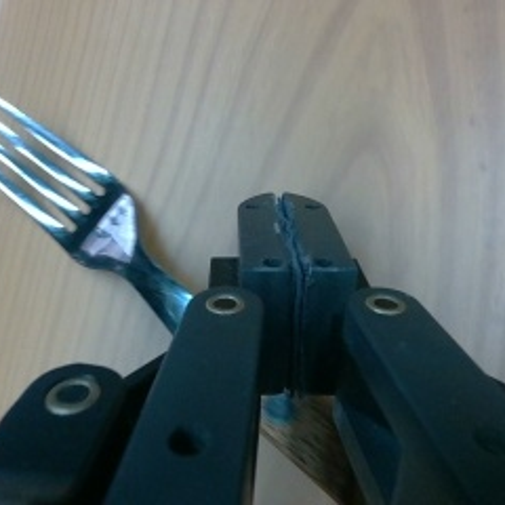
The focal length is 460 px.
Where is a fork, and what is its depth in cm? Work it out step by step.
Position in the image: (76, 194)
Opposite edges: (57, 240), (114, 178)
Size in the image = √((114 − 57)² + (240 − 178)²) = 84 px
Actual size ≈ 2.4 cm
Distance = focal length × actual size / size in the image = 460 × 2.4 / 84 = 13.1 cm
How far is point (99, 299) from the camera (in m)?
0.124
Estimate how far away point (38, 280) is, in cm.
13.0
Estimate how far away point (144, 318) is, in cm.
12.0
